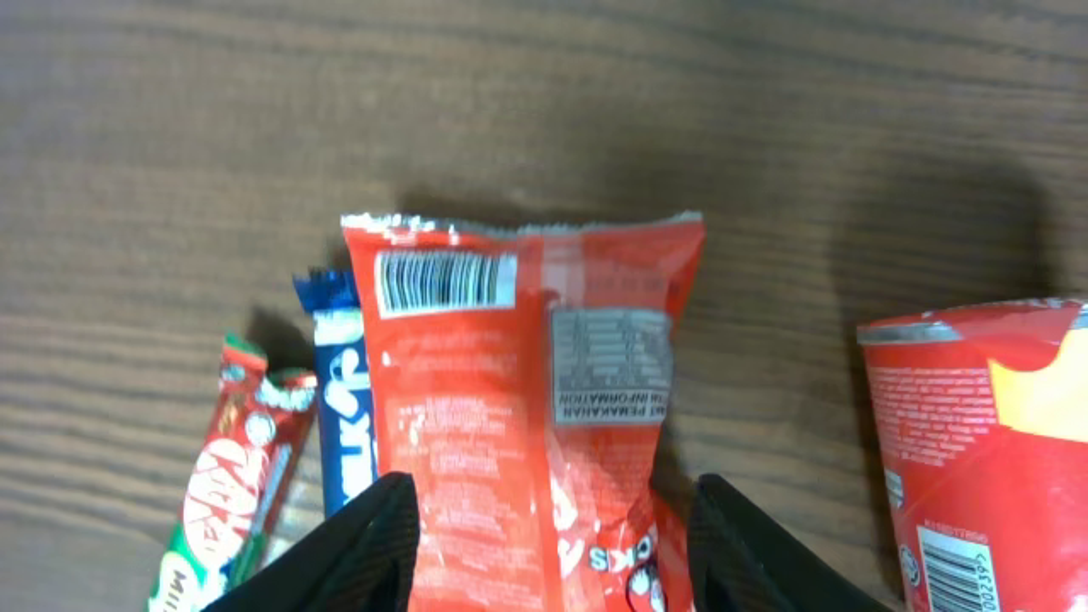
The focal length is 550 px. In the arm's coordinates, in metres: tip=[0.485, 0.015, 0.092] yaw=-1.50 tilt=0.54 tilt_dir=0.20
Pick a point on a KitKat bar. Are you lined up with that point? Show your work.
KitKat bar: at (262, 417)
Spot straight below the gripper: (557, 455)
Offset right in the picture ~ -0.103 m
Offset up in the picture ~ 0.002 m
Picture right, in the arm's axes = (cos(yaw), sin(yaw)) = (cos(-1.50), sin(-1.50)) = (0.071, -0.997)
Picture up, in the arm's axes = (-sin(yaw), cos(yaw)) = (0.997, 0.071)
Move = offset right * picture right + offset up * picture up = -0.103 * (0.071, -0.997) + 0.002 * (0.997, 0.071) = (-0.005, 0.103) m
Goal = tip + move = (0.485, 0.015) + (-0.005, 0.103) = (0.480, 0.118) m
Length of the move = sqrt((-0.005)**2 + 0.103**2) = 0.103 m
Lined up (within 0.02 m)? 0.103 >= 0.02, so no
